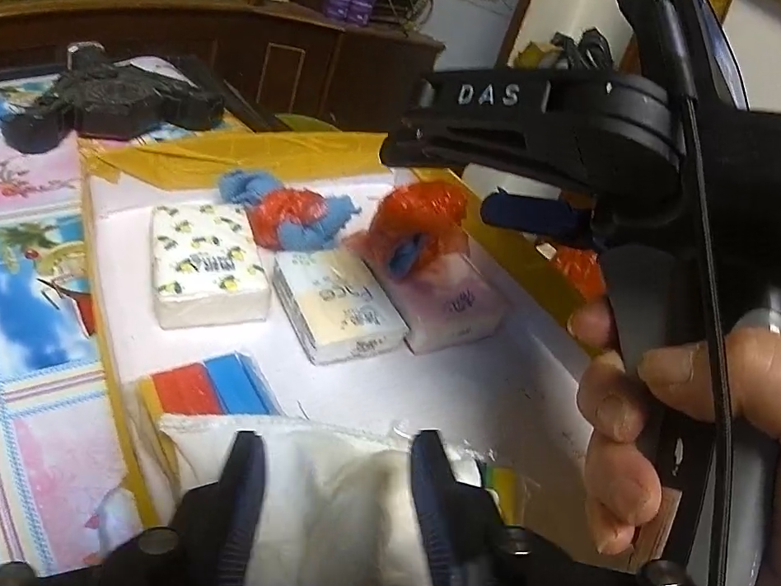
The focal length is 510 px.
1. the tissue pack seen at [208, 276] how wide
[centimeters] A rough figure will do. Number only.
5
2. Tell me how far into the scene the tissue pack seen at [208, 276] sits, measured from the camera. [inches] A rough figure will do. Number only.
9
